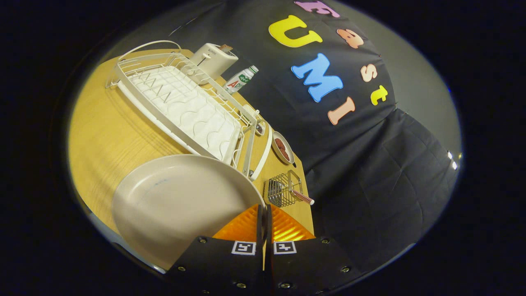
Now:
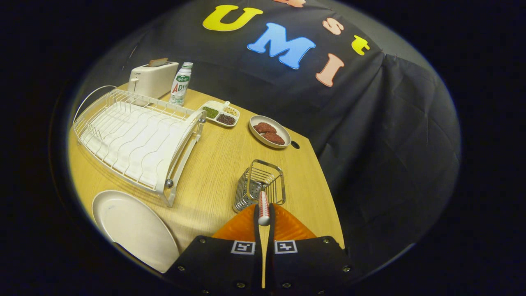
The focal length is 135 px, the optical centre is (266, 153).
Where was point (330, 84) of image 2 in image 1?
[335, 122]
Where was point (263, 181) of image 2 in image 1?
[284, 186]
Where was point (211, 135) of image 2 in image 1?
[247, 137]
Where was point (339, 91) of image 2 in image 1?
[339, 131]
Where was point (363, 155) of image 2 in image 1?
[338, 186]
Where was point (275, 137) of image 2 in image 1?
[285, 154]
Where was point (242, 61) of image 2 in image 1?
[280, 78]
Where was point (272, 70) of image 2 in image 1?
[298, 96]
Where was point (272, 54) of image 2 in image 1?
[306, 82]
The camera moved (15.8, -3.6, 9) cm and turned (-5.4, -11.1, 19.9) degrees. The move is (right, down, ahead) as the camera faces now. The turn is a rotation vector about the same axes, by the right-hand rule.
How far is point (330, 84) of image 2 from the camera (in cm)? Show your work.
Same point in image 1: (335, 122)
Lens distortion: too large to triangulate
Depth by eye: about 72.8 cm
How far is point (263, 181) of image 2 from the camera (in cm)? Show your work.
Same point in image 1: (284, 186)
Lens distortion: too large to triangulate
Depth by eye: about 29.8 cm
